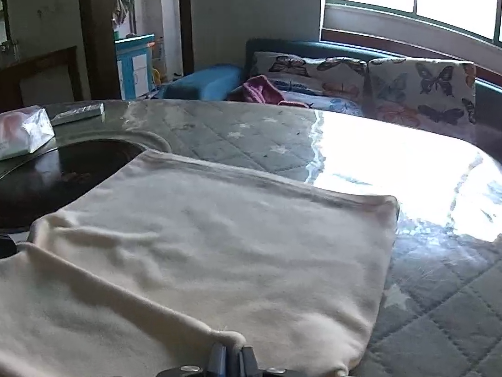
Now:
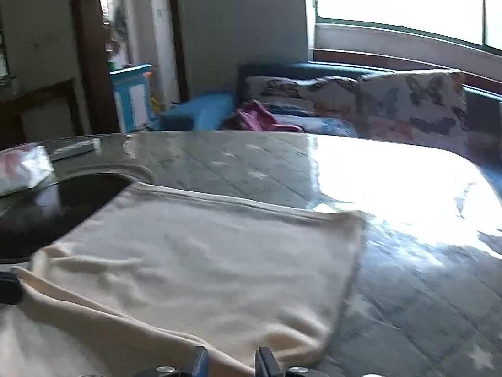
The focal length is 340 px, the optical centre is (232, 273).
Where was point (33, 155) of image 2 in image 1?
[34, 119]
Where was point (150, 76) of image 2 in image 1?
[154, 47]
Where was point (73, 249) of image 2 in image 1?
[80, 219]
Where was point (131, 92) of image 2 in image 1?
[134, 62]
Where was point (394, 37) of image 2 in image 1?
[406, 24]
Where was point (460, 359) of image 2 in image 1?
[497, 361]
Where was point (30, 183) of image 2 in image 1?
[30, 148]
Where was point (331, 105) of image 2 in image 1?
[339, 86]
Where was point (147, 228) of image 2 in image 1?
[163, 199]
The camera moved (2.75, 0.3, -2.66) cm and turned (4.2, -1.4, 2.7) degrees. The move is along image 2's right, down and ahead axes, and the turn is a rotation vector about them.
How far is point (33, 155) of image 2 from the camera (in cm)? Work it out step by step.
Match in image 1: (34, 119)
Lens distortion: too large to triangulate
Depth ≈ 47.8 cm
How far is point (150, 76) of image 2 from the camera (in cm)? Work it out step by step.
Match in image 1: (154, 47)
Lens distortion: too large to triangulate
Depth ≈ 357.3 cm
